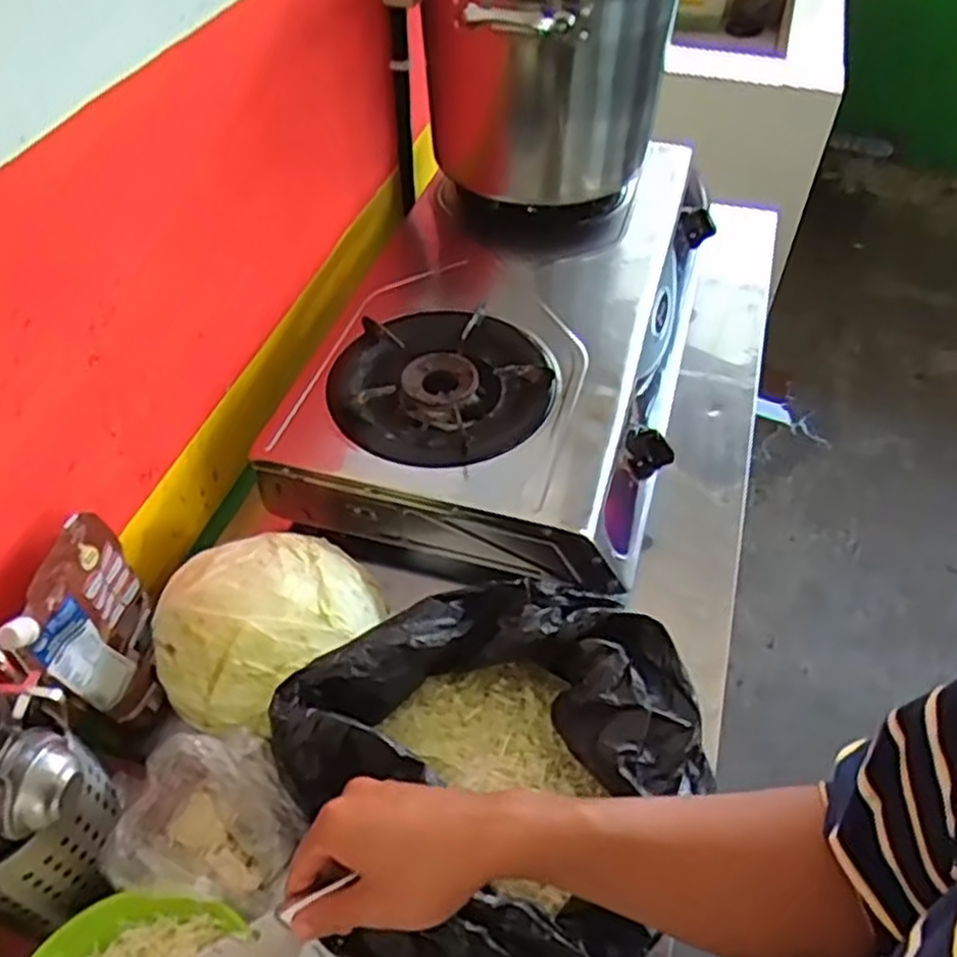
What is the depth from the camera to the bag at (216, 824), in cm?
57.6
